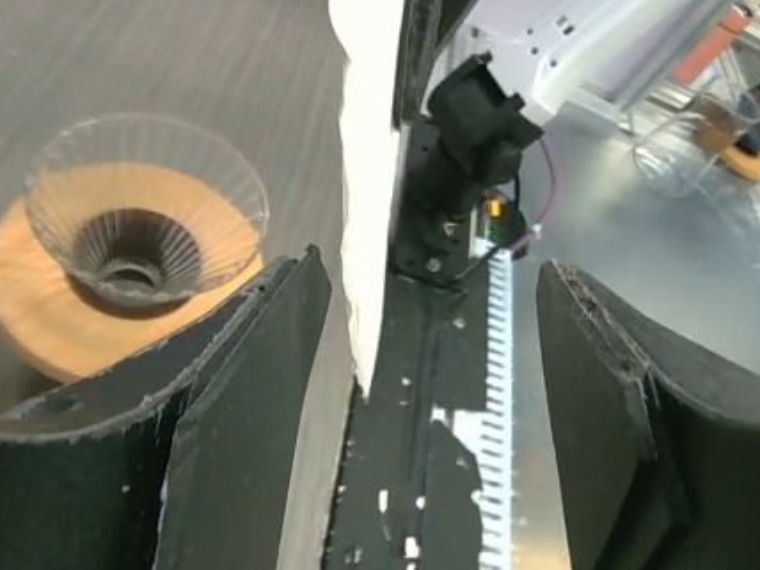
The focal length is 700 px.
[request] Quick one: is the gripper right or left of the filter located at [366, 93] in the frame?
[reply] right
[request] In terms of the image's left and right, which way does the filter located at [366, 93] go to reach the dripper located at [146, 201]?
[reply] left
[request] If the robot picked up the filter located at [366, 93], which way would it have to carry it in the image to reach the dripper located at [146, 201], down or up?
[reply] down
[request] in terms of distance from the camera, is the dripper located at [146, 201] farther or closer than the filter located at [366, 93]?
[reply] farther
